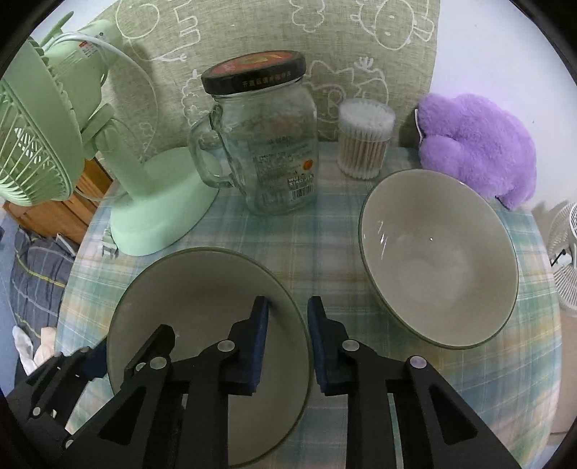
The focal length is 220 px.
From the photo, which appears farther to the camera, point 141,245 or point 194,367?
point 141,245

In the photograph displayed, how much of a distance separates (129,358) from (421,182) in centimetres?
23.4

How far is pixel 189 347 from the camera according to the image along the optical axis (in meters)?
0.145

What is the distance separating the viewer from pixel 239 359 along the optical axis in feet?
0.238

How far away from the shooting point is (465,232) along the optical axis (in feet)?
0.437

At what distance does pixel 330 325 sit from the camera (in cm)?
9.2

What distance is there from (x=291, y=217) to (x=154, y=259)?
15.3 cm

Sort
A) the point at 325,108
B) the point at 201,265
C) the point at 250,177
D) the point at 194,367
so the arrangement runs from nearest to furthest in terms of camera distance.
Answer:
the point at 194,367, the point at 201,265, the point at 250,177, the point at 325,108

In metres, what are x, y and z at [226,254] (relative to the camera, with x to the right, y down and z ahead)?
(-0.034, 0.004, 0.121)

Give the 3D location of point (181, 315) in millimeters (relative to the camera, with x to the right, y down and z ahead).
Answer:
(-76, 50, 143)

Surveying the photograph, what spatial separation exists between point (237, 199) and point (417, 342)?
223mm

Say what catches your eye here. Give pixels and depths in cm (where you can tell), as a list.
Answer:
- green desk fan [159, 202]: 22.1 cm
- deeper grey bowl [433, 260]: 15.7 cm
- lidded glass jar mug [267, 144]
- small white fan [563, 245]
- purple plush [476, 144]

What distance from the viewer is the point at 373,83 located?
7.60 inches

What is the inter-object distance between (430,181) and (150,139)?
368mm

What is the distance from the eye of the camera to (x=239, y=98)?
111 millimetres

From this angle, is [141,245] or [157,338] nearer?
[157,338]

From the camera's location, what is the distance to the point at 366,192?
0.220 m

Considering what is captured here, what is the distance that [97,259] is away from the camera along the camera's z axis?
21.9 cm
